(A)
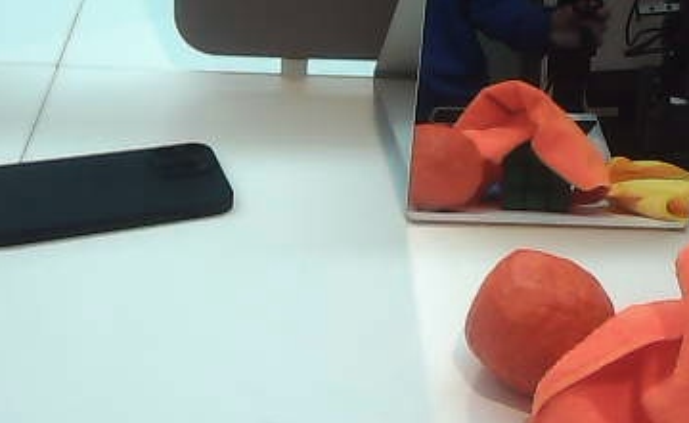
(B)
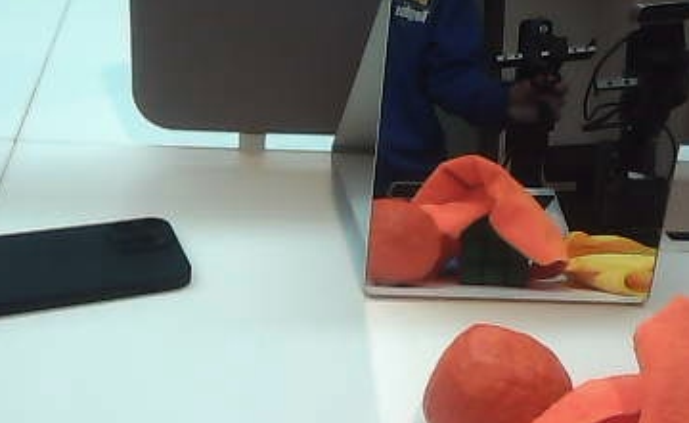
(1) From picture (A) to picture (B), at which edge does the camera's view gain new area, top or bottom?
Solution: Top
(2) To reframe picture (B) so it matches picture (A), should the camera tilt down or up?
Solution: Down
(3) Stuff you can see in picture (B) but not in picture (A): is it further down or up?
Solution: Up
